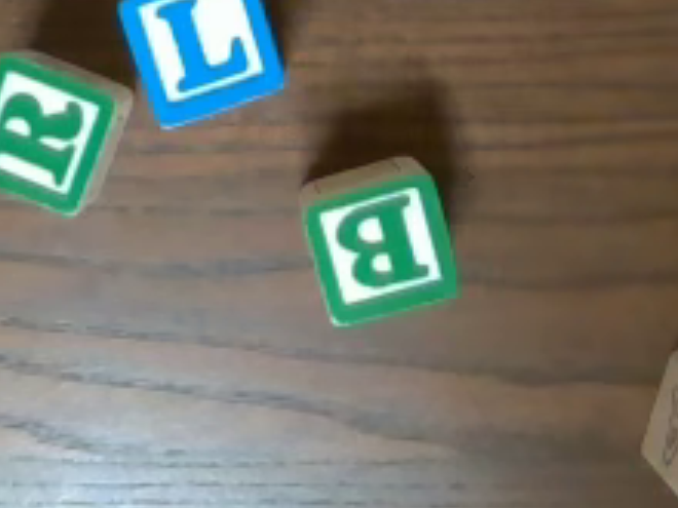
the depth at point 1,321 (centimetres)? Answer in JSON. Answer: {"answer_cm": 26}
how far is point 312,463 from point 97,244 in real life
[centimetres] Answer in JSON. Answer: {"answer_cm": 8}
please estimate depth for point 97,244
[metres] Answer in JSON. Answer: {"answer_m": 0.26}
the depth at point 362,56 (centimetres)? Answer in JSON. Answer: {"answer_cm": 25}
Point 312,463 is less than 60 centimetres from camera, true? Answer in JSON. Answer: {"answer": true}
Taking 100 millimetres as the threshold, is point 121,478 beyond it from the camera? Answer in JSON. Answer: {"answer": true}
